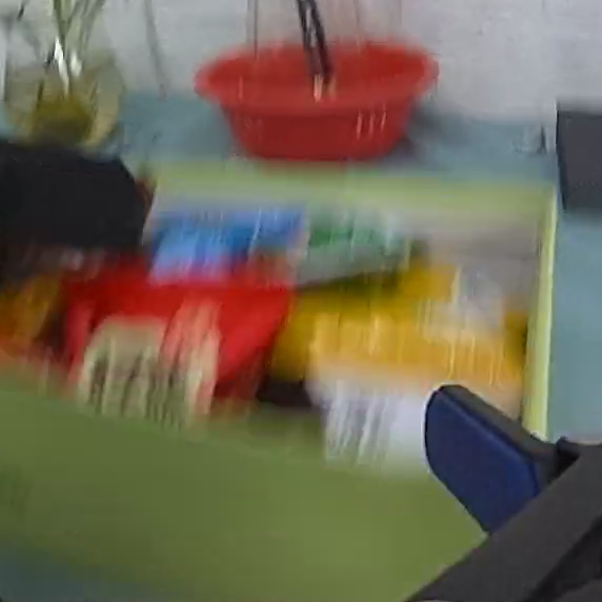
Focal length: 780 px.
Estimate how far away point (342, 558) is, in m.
0.180
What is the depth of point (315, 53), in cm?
59.7
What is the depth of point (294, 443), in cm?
17.2
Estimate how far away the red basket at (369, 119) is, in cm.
57.9
